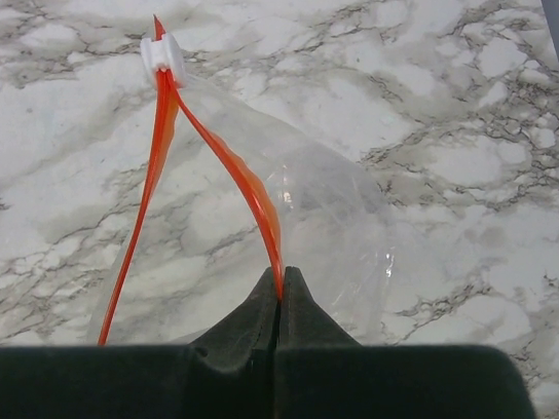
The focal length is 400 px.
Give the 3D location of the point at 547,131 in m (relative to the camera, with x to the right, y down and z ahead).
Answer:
(0.283, -0.082, 0.412)

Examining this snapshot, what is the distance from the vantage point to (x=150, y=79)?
36.3 centimetres

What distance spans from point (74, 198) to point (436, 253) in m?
0.326

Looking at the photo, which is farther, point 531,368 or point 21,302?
point 531,368

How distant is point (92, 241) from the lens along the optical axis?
33.9 centimetres

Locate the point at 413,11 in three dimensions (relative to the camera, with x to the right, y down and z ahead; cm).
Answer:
(13.7, -20.2, 40.9)

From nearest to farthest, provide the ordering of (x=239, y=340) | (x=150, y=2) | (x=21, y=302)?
1. (x=239, y=340)
2. (x=21, y=302)
3. (x=150, y=2)

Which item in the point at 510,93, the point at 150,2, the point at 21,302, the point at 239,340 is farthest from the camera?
the point at 510,93

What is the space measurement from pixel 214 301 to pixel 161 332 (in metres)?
0.049

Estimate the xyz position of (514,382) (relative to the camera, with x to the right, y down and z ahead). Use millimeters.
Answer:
(19, 14, 31)

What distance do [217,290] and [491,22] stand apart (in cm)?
39.4

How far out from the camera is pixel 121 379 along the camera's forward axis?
0.107 ft

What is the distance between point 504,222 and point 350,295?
0.576ft

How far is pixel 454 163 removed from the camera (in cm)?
39.2

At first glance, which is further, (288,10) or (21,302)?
(288,10)

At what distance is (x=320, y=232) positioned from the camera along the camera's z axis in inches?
14.09

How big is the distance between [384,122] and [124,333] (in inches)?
11.80

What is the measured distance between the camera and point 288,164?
355mm

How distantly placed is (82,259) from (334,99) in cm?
26.3

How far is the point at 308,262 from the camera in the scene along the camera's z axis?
355 mm

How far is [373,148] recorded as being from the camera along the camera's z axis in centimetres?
38.3

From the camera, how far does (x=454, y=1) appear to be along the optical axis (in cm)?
41.7

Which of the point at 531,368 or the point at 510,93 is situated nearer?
the point at 531,368
